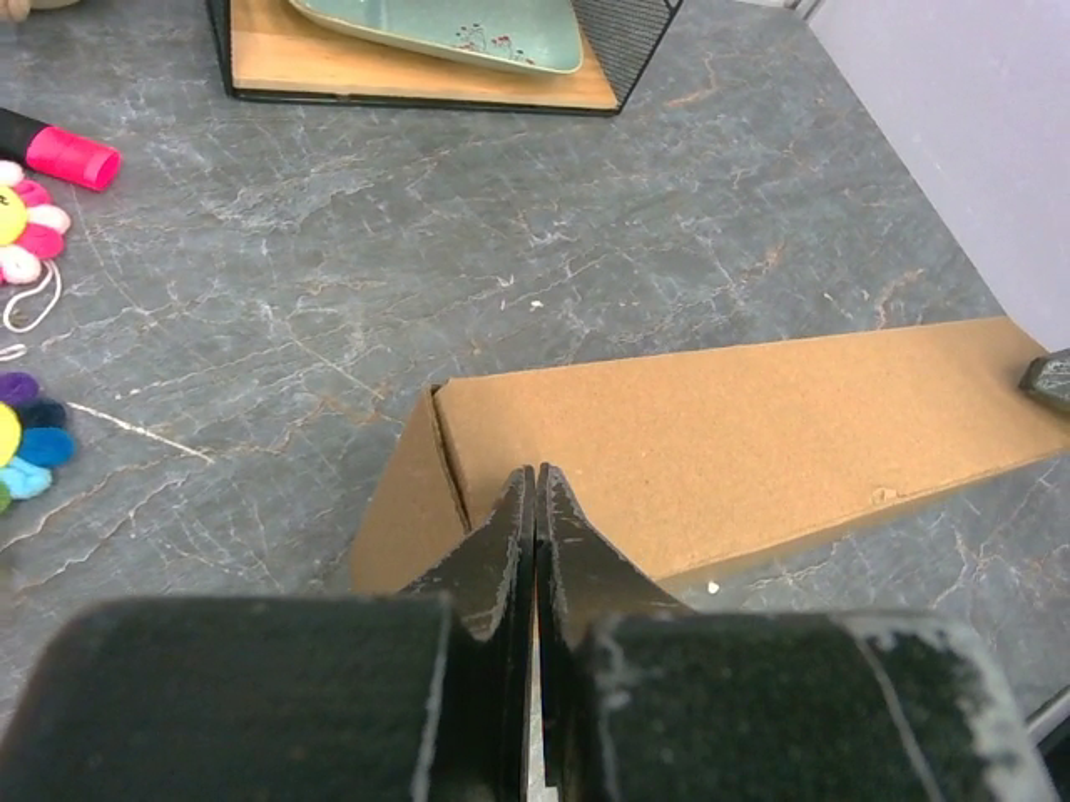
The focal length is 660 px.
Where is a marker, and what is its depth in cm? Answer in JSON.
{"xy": [45, 149], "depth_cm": 32.8}
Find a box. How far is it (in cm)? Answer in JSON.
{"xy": [714, 460], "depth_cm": 17.5}
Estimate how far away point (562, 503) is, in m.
0.119
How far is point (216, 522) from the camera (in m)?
0.296
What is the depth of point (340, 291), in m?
0.372
